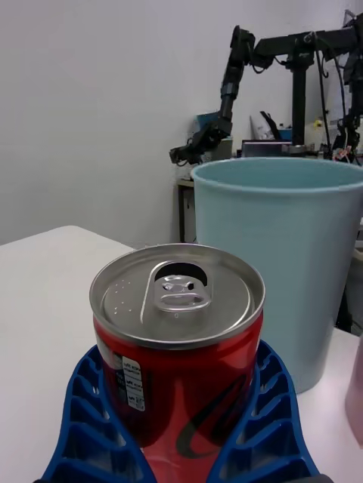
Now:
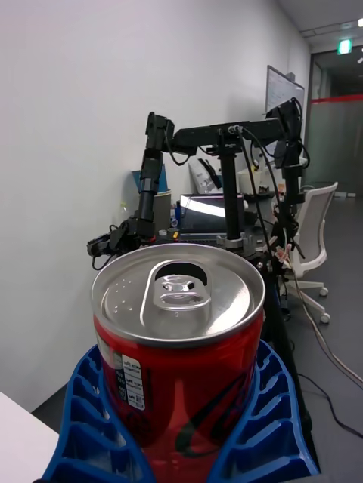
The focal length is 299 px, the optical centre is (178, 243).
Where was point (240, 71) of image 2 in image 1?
[313, 18]
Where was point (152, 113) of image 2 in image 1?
[237, 27]
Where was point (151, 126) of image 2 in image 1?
[236, 39]
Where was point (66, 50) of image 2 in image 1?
out of view
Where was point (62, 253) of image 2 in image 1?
[133, 184]
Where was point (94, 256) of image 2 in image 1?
[175, 161]
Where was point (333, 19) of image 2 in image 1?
out of view
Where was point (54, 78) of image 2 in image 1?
[135, 19]
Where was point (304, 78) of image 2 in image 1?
out of view
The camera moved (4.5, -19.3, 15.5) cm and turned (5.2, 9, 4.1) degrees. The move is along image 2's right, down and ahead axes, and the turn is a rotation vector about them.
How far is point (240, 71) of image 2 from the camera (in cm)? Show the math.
In image 1: (313, 18)
Lens distortion: too large to triangulate
Estimated depth ~ 284.9 cm
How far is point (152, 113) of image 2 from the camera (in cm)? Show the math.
In image 1: (237, 27)
Lens distortion: too large to triangulate
Estimated depth ~ 61.9 cm
